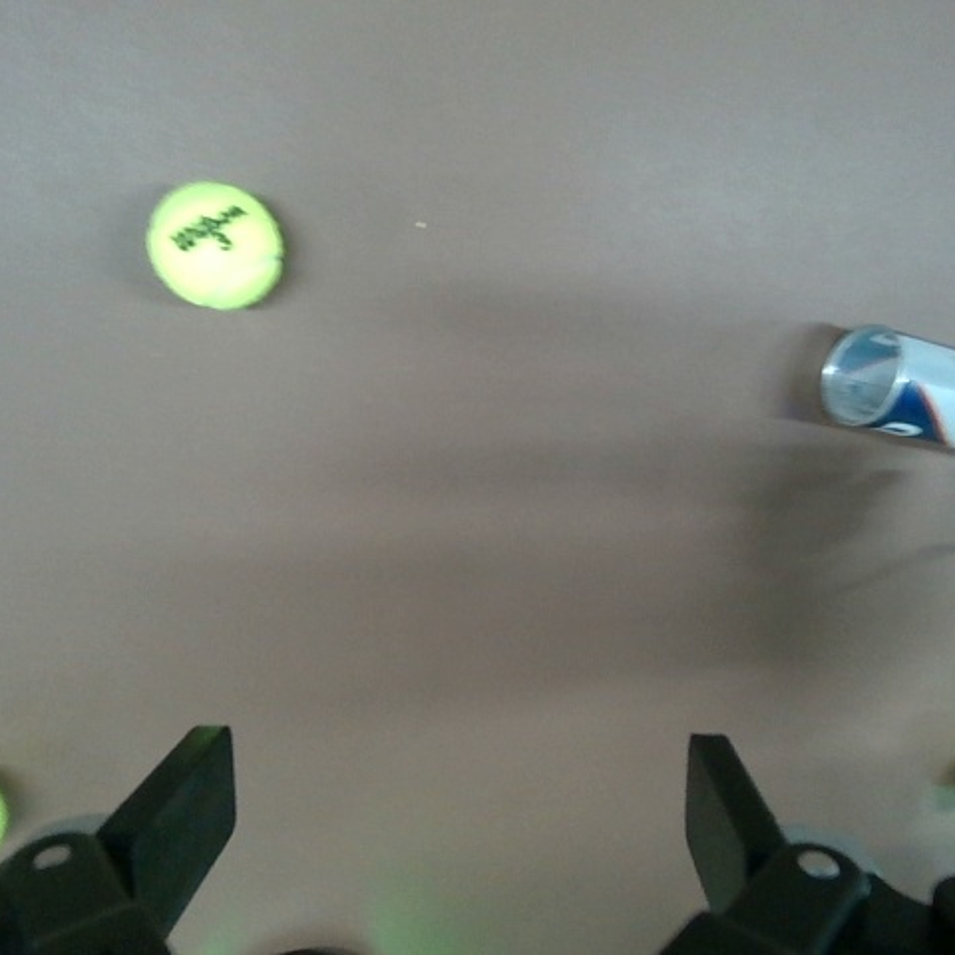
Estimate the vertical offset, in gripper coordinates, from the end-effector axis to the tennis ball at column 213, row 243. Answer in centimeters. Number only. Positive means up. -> 16.8
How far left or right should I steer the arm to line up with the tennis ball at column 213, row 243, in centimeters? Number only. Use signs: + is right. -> -14.6
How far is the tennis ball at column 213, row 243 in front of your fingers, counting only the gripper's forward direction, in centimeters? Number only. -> 25.6
